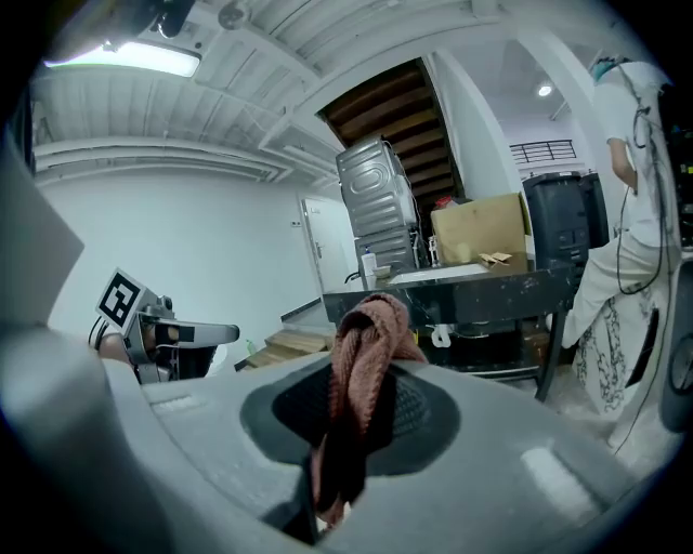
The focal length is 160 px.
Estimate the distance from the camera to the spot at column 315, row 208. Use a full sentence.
The z-distance from the camera to the spot at column 315, row 208 is 10.5 feet.

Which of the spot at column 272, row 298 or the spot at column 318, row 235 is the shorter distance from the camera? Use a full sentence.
In the comparison between the spot at column 272, row 298 and the spot at column 318, row 235, the closer to the camera is the spot at column 272, row 298.

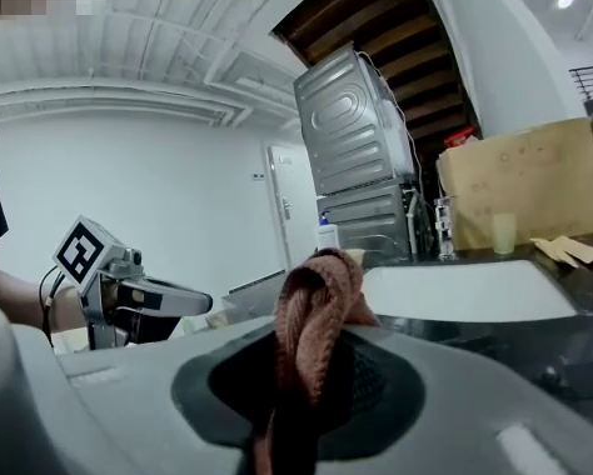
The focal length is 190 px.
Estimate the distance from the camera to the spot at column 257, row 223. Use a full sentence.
The z-distance from the camera to the spot at column 257, row 223 is 8.4 feet.

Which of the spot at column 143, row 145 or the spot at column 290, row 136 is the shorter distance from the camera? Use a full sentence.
In the comparison between the spot at column 143, row 145 and the spot at column 290, row 136, the closer to the camera is the spot at column 143, row 145.

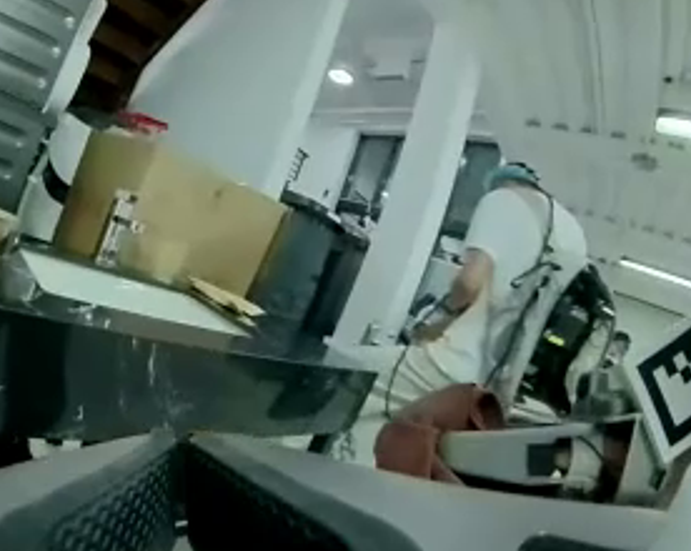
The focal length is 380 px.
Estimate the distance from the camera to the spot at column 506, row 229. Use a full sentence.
The z-distance from the camera to the spot at column 506, row 229 is 3.8 feet.

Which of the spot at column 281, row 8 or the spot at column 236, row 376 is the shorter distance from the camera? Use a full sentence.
In the comparison between the spot at column 281, row 8 and the spot at column 236, row 376, the closer to the camera is the spot at column 236, row 376.

